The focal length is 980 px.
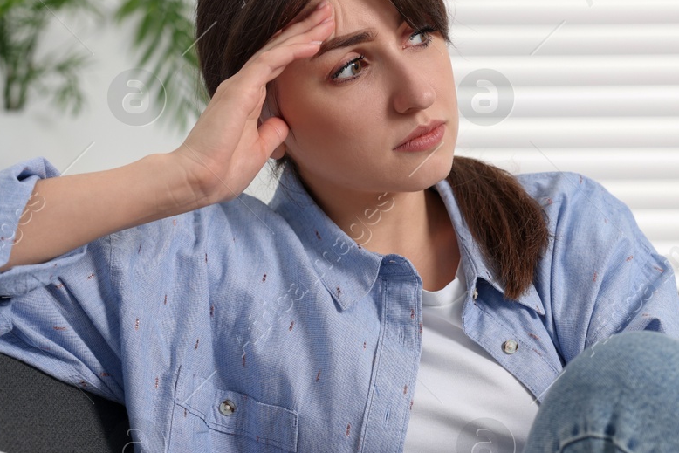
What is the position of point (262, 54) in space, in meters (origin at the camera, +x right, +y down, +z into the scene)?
(-0.08, -0.17, 0.97)

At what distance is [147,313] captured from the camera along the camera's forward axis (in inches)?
36.1

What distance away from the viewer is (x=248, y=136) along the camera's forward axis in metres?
1.00

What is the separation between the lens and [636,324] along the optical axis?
96 cm

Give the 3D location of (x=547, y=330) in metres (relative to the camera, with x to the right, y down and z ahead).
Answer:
(0.21, 0.11, 1.01)

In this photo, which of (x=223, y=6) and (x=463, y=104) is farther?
(x=463, y=104)

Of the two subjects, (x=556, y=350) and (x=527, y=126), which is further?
(x=527, y=126)

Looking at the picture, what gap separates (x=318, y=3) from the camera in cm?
100

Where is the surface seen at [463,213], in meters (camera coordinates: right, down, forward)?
(0.13, -0.01, 1.07)

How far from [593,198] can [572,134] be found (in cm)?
78

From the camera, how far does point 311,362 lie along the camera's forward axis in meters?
0.94

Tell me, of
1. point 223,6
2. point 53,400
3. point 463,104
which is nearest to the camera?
point 53,400

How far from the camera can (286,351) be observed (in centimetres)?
94

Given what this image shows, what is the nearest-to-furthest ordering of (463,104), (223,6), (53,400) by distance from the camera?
(53,400) → (223,6) → (463,104)

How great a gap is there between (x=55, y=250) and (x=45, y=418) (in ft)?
0.49

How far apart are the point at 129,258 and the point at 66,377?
125 millimetres

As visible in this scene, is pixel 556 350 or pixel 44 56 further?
pixel 44 56

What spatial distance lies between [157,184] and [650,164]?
4.03ft

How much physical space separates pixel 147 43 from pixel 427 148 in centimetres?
102

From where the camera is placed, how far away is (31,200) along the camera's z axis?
900 mm

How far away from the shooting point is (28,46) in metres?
1.76

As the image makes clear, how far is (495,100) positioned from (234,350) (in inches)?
40.9

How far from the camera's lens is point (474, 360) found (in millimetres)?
970
